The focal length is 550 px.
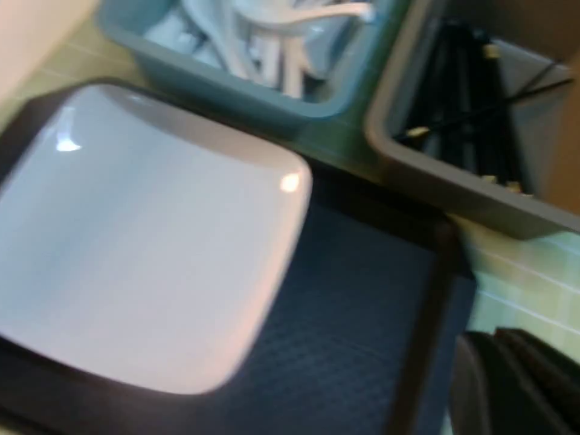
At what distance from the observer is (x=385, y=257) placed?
1.627 feet

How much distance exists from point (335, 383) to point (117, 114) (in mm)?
315

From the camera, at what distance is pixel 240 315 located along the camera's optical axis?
1.481ft

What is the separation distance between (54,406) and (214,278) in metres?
0.152

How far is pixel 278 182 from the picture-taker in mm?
508

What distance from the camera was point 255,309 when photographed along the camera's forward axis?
17.90 inches

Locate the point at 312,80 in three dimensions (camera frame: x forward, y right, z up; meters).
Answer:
(0.560, 0.023, 0.140)

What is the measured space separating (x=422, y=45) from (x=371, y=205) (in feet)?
0.674

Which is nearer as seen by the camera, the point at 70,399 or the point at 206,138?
the point at 70,399

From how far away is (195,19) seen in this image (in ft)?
1.791

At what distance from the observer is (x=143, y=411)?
41.2cm

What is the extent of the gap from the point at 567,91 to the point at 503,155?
13.7 centimetres

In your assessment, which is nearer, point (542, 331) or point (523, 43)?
point (542, 331)

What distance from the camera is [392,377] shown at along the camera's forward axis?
0.450 meters

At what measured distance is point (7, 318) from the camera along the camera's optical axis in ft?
1.397

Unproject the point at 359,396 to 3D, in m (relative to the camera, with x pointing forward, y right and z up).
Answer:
(0.440, 0.056, -0.145)

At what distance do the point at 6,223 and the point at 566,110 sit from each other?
1.863ft

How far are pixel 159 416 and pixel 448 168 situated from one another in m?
0.296

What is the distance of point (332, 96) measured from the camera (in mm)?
460

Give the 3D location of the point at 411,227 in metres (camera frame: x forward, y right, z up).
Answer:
(0.514, 0.114, -0.009)

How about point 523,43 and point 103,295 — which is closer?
point 103,295
